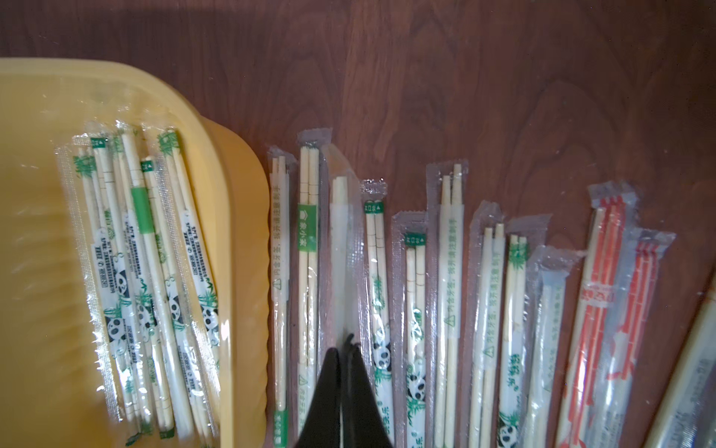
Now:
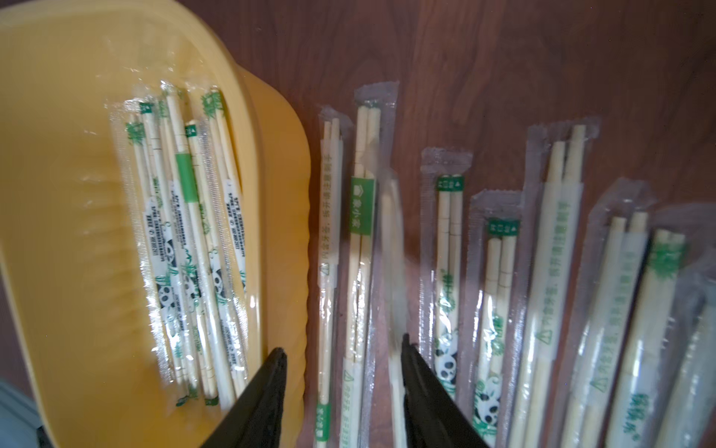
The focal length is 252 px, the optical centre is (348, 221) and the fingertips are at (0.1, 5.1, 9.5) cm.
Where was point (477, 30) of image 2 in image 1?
[386, 94]
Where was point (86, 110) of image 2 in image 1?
[32, 144]
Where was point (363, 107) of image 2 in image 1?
[304, 147]
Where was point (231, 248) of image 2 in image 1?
[188, 274]
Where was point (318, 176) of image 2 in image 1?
[268, 203]
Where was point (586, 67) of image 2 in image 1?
[457, 125]
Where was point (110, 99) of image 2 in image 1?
[56, 135]
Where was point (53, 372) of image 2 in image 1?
out of view
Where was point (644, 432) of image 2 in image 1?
[521, 383]
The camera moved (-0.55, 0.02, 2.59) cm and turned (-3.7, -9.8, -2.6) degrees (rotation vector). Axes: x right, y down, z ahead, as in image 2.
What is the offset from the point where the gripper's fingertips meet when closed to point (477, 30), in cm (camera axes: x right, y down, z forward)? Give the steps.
Same point in image 1: (386, 94)
Lens distortion: small
With the camera's turn undone = (386, 94) rotated by (3.7, 9.8, 2.6) degrees = (441, 70)
Parallax in y = 70 - 30 = 40 px
Pixels from centre = 70 - 221 = -151 px
Depth = (focal length * move down - pixels from centre * move ahead) / parallax = (252 * 0.02 - (-151) * 2.59) / 40 = (5.04 - (-391.09)) / 40 = 396.13 / 40 = 9.9 cm
Right of the camera: about 5.1 cm
Down from the camera: about -7.0 cm
From the fingertips = (right, down, depth) - fingertips = (5.1, -7.0, 9.9) - (0.1, 5.1, 9.5) = (5.0, -12.1, 0.4) cm
Would closing now pinch that exact spot? no
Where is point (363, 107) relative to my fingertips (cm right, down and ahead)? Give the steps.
Same point in image 1: (304, 147)
Lens distortion: small
With the camera's turn undone = (304, 147) rotated by (3.7, 9.8, 2.6) degrees = (351, 129)
Parallax in y = 129 - 107 = 22 px
Pixels from centre = 129 - 221 = -92 px
Depth = (focal length * move down - pixels from centre * move ahead) / parallax = (252 * 0.02 - (-92) * 2.59) / 22 = (5.04 - (-238.28)) / 22 = 243.32 / 22 = 11.1 cm
Right of the camera: about 0.7 cm
Down from the camera: about -4.6 cm
From the fingertips = (right, down, depth) - fingertips = (0.7, -4.6, 11.1) - (0.1, 5.1, 9.5) = (0.6, -9.7, 1.6) cm
Would closing now pinch that exact spot? no
